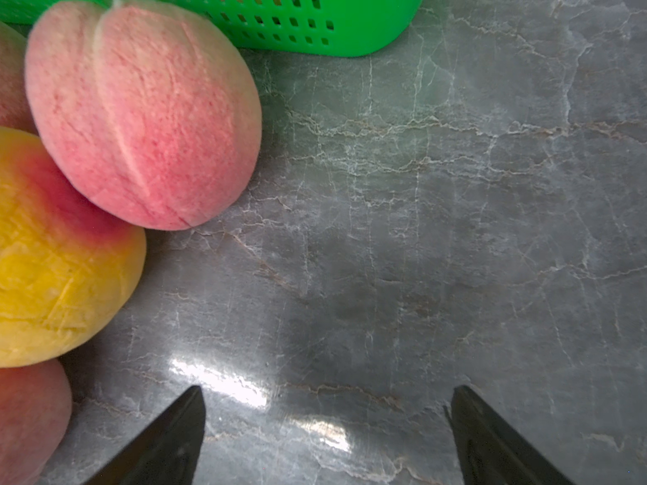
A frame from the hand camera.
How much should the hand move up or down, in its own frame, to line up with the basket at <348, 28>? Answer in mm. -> Up 110mm.
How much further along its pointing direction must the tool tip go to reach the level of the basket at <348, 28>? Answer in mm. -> 78mm.
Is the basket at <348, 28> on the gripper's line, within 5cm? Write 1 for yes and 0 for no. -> 0
